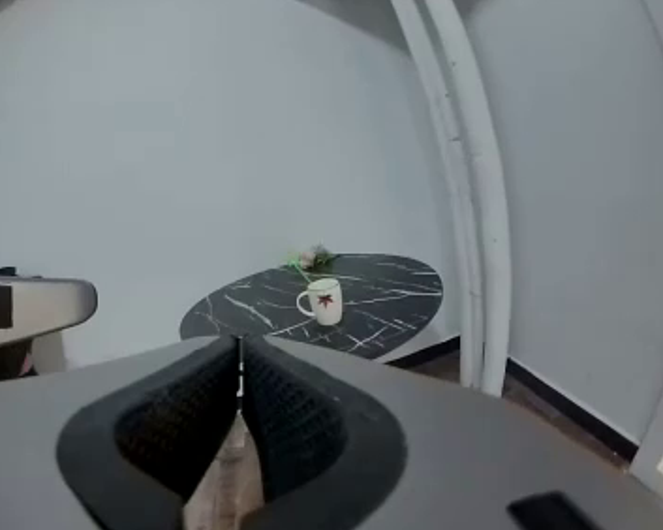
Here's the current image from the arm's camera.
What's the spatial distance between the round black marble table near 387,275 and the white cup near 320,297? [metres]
0.375 metres.
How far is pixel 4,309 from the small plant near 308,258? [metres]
1.209 metres.
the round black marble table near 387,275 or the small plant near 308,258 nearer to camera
The round black marble table.
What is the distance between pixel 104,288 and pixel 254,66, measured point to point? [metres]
1.411 metres.
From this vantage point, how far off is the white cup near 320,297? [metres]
0.708 metres.
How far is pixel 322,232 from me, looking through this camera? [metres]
1.415 metres.
